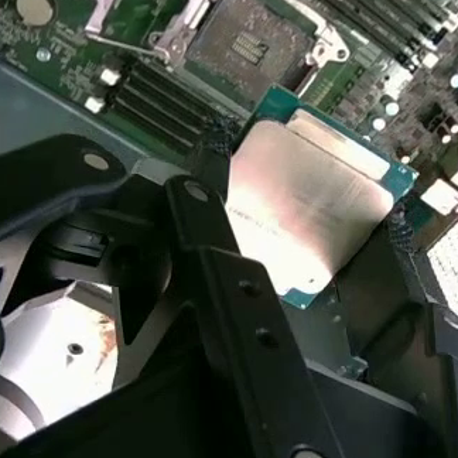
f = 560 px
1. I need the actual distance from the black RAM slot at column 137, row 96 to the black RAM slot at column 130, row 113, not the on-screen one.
I'd say 1.2 centimeters.
